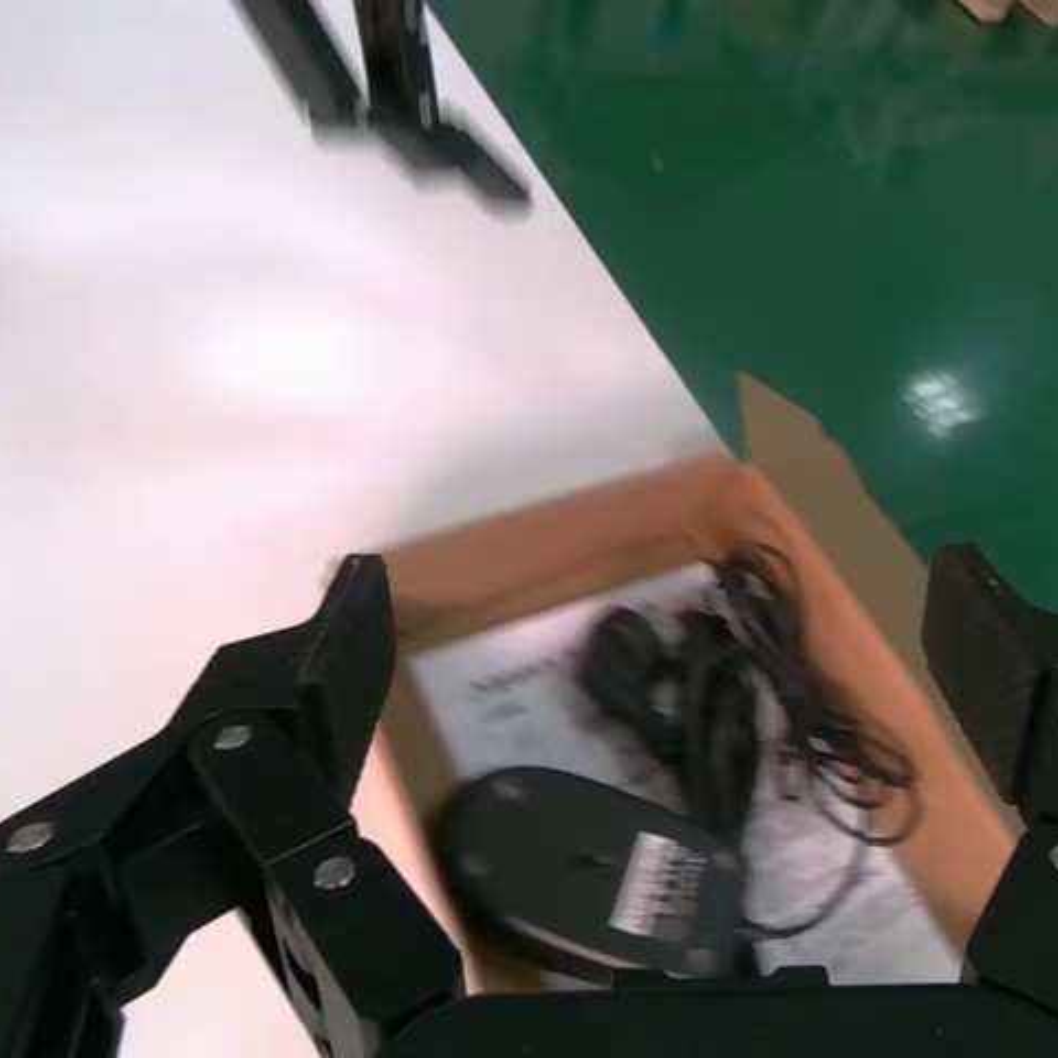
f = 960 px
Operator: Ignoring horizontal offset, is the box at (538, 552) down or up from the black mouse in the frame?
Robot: Up.
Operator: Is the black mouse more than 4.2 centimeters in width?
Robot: Yep.
